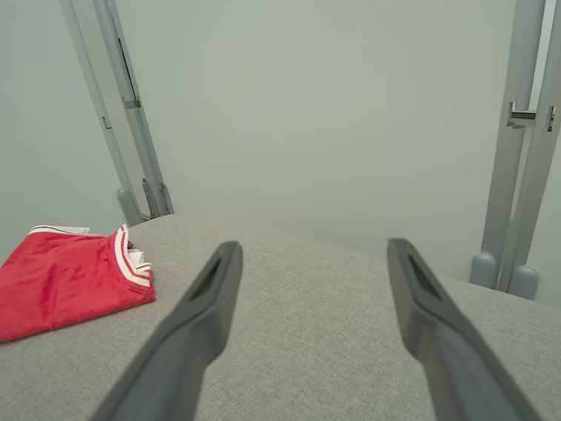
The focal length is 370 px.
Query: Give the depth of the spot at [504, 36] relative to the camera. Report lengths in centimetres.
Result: 50.0 cm.
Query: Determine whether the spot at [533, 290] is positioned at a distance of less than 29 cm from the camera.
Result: No.
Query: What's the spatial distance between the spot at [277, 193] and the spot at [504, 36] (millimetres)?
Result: 569 mm.
